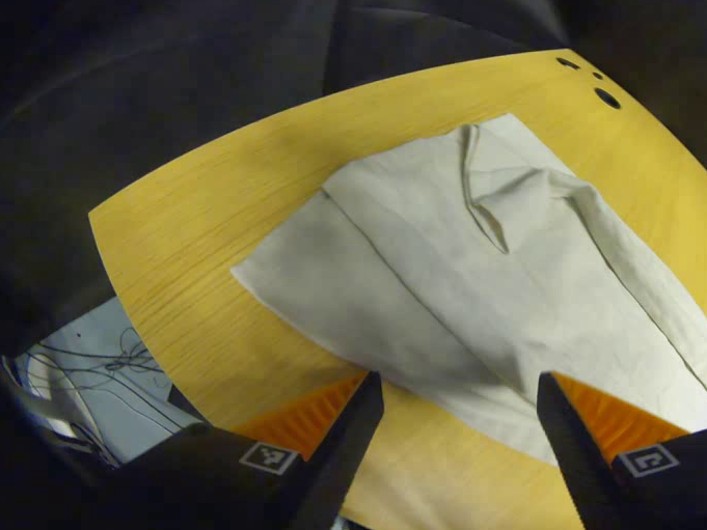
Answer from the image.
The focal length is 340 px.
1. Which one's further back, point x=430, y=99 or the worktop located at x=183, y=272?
point x=430, y=99
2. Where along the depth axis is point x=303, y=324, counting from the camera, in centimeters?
16.3
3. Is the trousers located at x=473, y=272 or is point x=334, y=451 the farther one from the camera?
trousers located at x=473, y=272
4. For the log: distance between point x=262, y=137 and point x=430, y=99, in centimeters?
15.4
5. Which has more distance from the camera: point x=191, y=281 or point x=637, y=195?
point x=637, y=195
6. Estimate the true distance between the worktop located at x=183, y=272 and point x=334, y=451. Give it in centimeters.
13.2
